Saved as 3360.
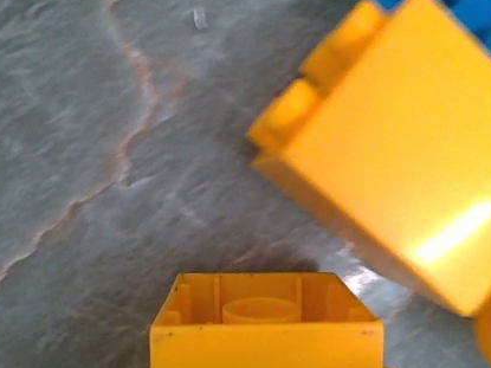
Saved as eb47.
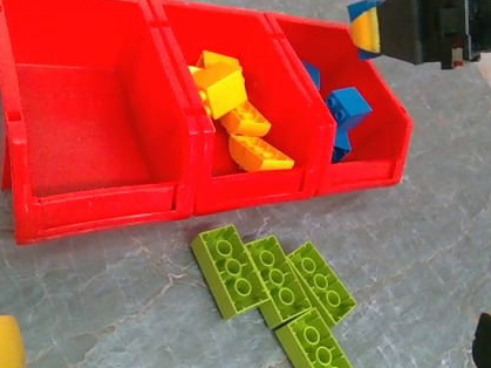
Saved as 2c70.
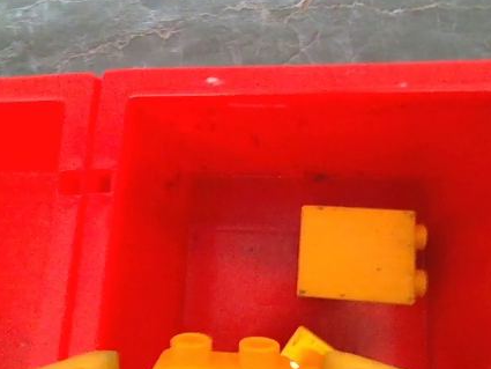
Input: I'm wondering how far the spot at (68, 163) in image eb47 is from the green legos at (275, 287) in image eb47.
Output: Roughly 18.3cm.
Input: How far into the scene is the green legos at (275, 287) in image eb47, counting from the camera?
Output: Roughly 35.7cm.
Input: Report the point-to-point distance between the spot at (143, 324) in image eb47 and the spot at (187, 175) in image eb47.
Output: Roughly 10.5cm.
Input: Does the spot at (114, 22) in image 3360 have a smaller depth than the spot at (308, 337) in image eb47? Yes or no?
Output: Yes.
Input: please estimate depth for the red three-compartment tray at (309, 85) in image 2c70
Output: Roughly 12.4cm.
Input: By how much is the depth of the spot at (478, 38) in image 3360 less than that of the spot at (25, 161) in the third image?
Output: 11.1cm.
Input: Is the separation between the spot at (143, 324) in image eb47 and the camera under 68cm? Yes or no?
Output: Yes.
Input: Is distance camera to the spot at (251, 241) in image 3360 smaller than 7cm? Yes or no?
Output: No.
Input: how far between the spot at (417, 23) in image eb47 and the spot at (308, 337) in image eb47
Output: Roughly 24.9cm.
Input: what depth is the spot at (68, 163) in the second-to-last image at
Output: Roughly 34.5cm.
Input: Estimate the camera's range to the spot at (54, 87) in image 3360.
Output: Roughly 9.0cm.
